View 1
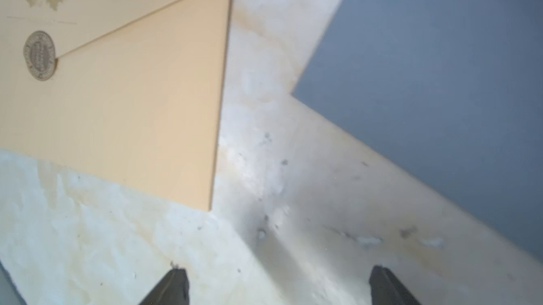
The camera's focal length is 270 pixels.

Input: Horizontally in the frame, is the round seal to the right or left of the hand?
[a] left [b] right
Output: a
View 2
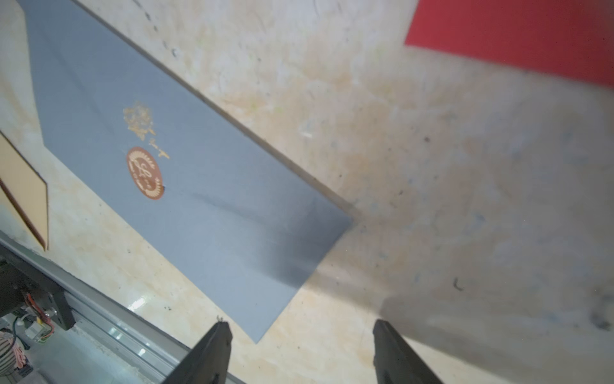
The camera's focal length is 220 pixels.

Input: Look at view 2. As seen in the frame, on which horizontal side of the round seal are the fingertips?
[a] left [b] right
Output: b
